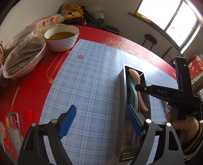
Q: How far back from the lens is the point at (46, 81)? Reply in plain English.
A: The point at (46, 81) is at a depth of 194 millimetres.
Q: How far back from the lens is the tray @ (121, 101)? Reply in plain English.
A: The tray @ (121, 101) is at a depth of 207 millimetres.
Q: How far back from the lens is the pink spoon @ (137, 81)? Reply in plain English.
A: The pink spoon @ (137, 81) is at a depth of 232 millimetres.
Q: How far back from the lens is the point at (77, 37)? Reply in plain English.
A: The point at (77, 37) is at a depth of 338 millimetres.
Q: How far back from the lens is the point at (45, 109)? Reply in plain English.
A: The point at (45, 109) is at a depth of 159 millimetres.
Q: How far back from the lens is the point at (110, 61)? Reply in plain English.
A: The point at (110, 61) is at a depth of 302 millimetres.
